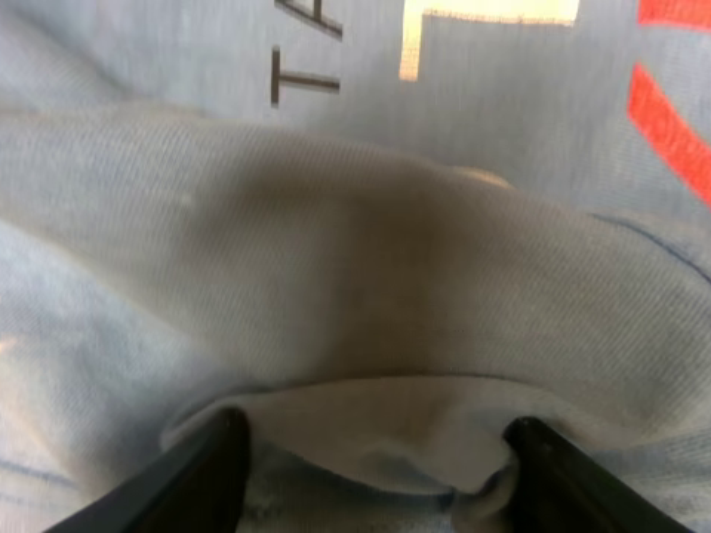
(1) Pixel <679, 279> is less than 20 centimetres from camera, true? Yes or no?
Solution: yes
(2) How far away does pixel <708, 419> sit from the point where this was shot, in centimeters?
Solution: Somewhere near 8.3 centimetres.
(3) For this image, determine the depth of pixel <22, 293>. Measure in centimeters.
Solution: The camera is 10.1 centimetres from pixel <22, 293>.
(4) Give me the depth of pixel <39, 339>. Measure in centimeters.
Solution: Somewhere near 10.1 centimetres.
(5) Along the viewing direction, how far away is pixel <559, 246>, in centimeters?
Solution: It's 8.2 centimetres away.
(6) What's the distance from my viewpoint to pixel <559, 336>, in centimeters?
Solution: I'd estimate 8.4 centimetres.
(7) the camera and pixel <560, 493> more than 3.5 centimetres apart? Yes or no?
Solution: yes
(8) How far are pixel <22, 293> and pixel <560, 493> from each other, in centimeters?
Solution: ~10.7 centimetres
